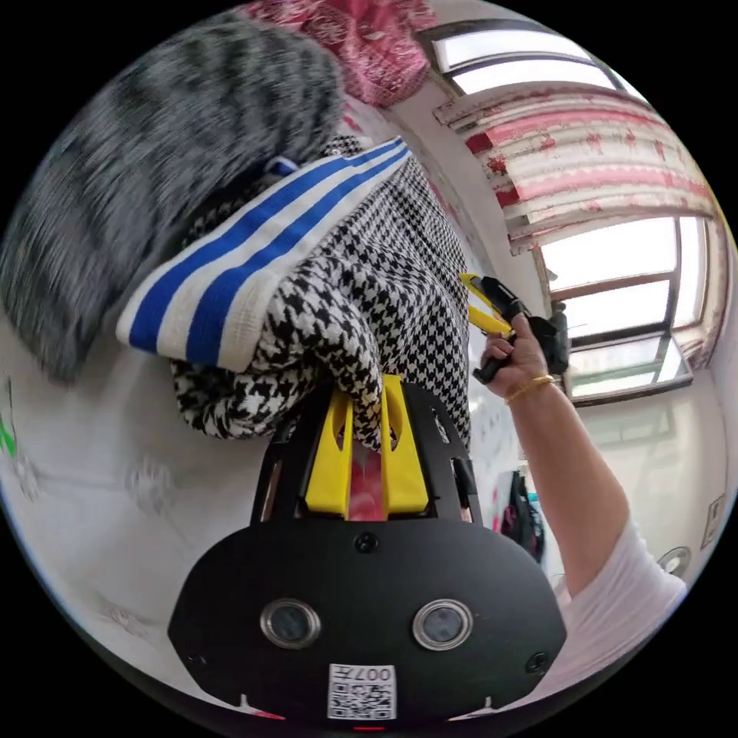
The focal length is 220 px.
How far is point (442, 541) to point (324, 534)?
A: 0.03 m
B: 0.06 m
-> A
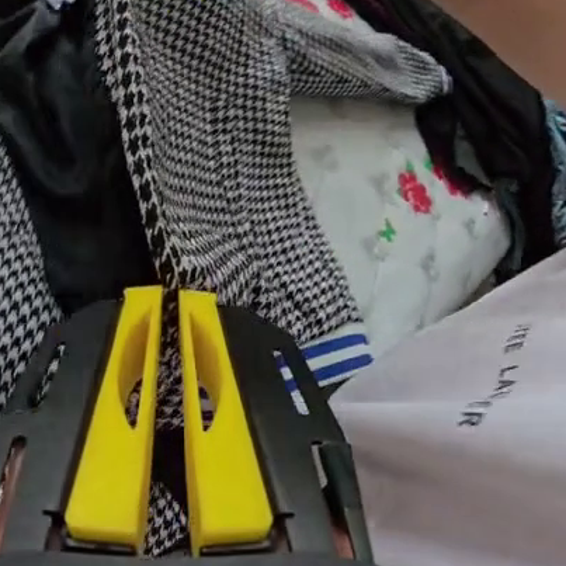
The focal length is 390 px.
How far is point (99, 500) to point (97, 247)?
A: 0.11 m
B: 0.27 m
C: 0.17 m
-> B
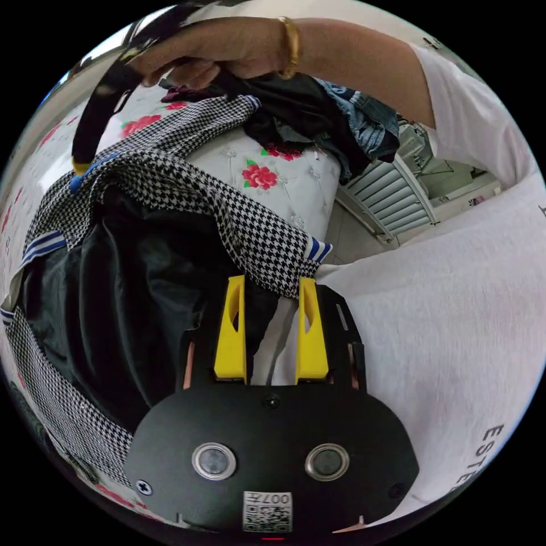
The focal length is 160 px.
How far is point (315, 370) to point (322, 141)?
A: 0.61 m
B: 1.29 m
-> A
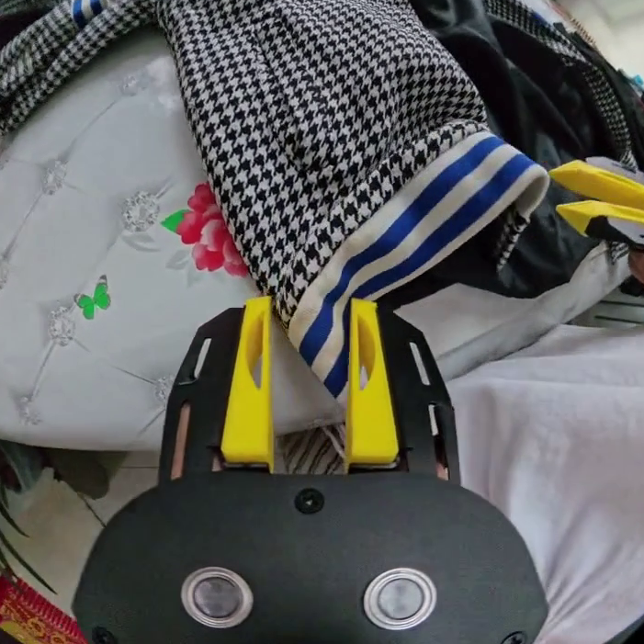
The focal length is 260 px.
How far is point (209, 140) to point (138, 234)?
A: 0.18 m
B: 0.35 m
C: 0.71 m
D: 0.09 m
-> D
